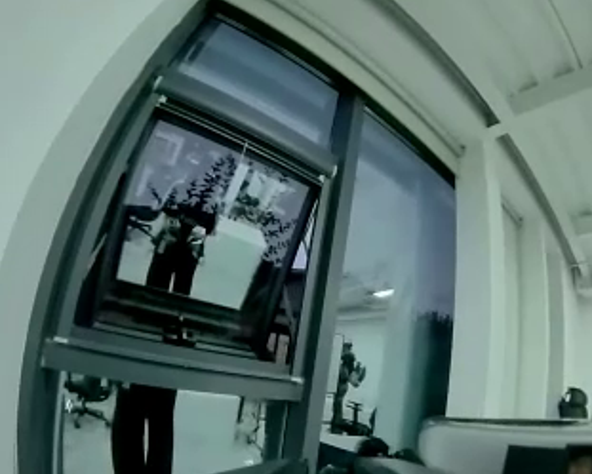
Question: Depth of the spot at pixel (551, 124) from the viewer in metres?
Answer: The camera is separated from the spot at pixel (551, 124) by 1.49 m.

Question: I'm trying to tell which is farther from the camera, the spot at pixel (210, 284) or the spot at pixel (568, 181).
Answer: Seen from the camera, of the spot at pixel (210, 284) and the spot at pixel (568, 181) the further one is the spot at pixel (568, 181).

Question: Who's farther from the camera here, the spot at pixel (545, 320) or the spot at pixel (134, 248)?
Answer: As for the spot at pixel (545, 320) and the spot at pixel (134, 248), the farther away is the spot at pixel (545, 320).

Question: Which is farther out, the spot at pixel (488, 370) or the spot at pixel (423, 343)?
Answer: Of the two, the spot at pixel (488, 370) and the spot at pixel (423, 343), the farther is the spot at pixel (423, 343).

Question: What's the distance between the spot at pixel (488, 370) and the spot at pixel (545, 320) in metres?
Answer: The vector from the spot at pixel (488, 370) to the spot at pixel (545, 320) has a length of 1.18 m.

